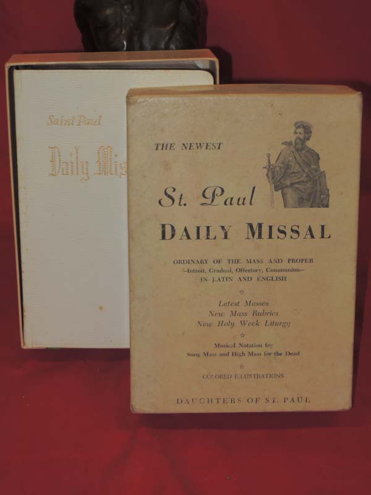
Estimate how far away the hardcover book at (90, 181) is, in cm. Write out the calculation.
Edges: (112, 53), (112, 347)
Actual size ≈ 17.5 cm
Size in the image = 347 − 53 = 294 px
Focal length ≈ 1100 px
Depth = focal length × actual size ÷ size in the image = 1100 × 17.5 ÷ 294 = 65.5 cm
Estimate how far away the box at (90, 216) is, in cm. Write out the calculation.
Edges: (111, 53), (111, 348)
Actual size ≈ 17.6 cm
Size in the image = 348 − 53 = 295 px
Depth = focal length × actual size ÷ size in the image = 1100 × 17.6 ÷ 295 = 65.6 cm
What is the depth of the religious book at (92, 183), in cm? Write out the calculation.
Edges: (112, 52), (112, 347)
Actual size ≈ 17.5 cm
Size in the image = 347 − 52 = 295 px
Depth = focal length × actual size ÷ size in the image = 1100 × 17.5 ÷ 295 = 65.3 cm
